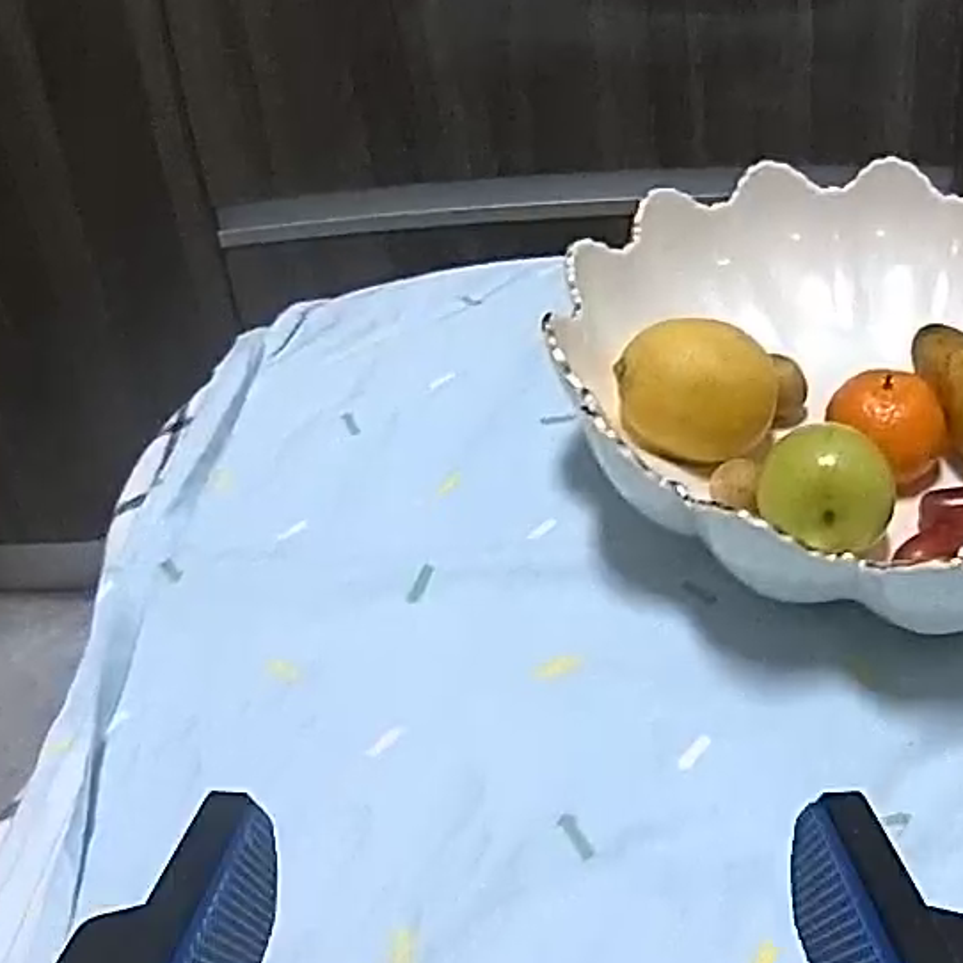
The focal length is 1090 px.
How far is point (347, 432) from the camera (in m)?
0.463
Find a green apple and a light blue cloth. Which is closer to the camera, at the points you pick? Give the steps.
Green apple: pixel (827, 487), depth ≈ 34.9 cm
Light blue cloth: pixel (548, 928), depth ≈ 28.1 cm
Depths: 28.1 < 34.9
Answer: light blue cloth
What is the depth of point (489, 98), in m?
0.745
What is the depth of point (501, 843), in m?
0.303
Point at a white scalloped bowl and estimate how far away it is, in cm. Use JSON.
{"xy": [903, 270], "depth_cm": 48.2}
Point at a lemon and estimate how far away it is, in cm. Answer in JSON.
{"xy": [693, 389], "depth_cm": 38.6}
